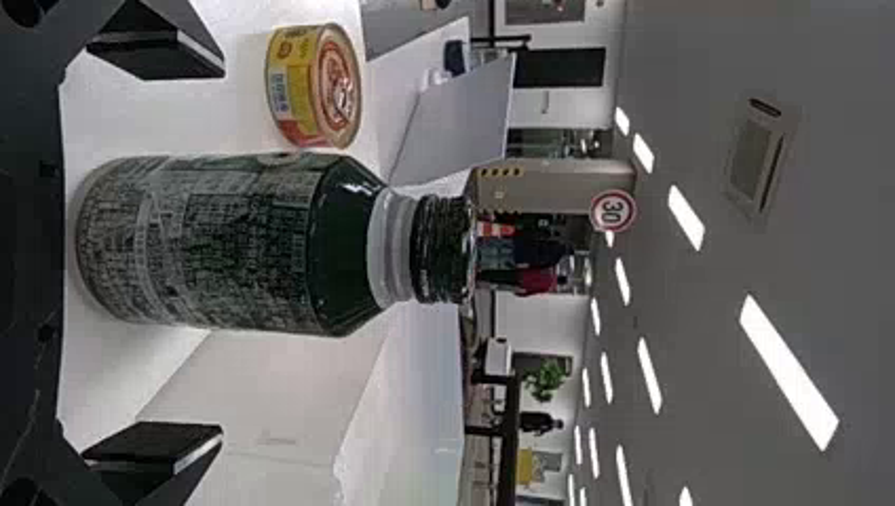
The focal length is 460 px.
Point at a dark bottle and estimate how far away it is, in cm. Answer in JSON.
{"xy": [271, 243], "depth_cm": 14.7}
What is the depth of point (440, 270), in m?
0.151
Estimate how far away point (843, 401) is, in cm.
262.9
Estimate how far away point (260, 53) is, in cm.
26.1
